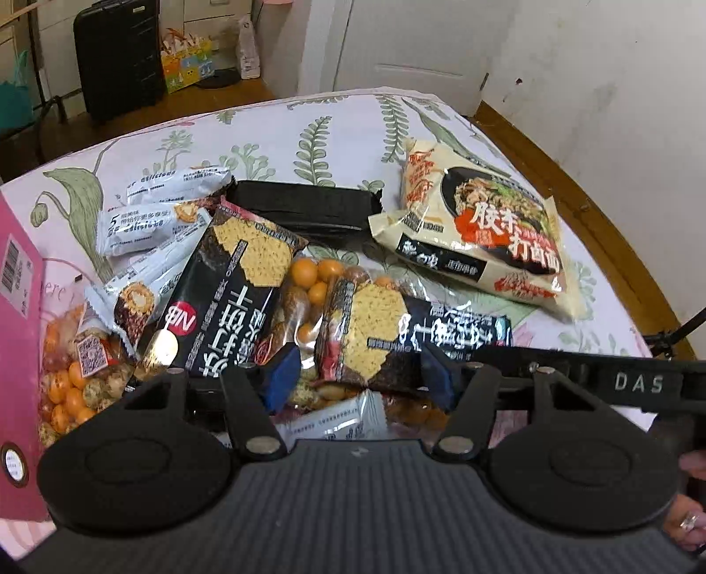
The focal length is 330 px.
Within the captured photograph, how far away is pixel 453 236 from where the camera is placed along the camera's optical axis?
21.6 cm

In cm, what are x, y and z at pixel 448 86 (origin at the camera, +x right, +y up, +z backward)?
(41.9, 85.2, -128.3)

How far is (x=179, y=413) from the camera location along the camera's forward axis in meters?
0.066

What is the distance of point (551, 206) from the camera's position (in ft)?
0.922

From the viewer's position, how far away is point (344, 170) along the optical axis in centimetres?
28.6

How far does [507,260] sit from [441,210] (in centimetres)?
5.7

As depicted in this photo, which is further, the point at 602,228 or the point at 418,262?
the point at 602,228

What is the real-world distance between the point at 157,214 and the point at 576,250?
0.383 m

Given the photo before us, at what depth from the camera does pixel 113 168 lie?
0.247 metres

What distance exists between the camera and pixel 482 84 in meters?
1.342

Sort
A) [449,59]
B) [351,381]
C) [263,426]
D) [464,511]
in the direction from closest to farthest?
[464,511] → [263,426] → [351,381] → [449,59]

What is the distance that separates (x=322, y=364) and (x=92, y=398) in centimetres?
12.4

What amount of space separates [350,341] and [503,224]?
0.468 feet

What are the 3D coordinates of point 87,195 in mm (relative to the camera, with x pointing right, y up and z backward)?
(-245, 71, -219)

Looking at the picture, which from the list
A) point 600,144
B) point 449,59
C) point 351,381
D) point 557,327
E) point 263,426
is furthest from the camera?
point 449,59

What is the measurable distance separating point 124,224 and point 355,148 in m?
0.222

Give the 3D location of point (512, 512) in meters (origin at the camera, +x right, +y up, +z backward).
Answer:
(0.027, -0.041, -0.041)

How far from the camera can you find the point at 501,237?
21.3cm

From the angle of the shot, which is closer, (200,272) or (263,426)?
(263,426)

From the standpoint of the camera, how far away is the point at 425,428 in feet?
0.534

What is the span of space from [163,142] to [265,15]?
1255 mm

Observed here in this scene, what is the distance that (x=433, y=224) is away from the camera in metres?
0.220

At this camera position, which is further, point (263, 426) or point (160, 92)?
point (160, 92)
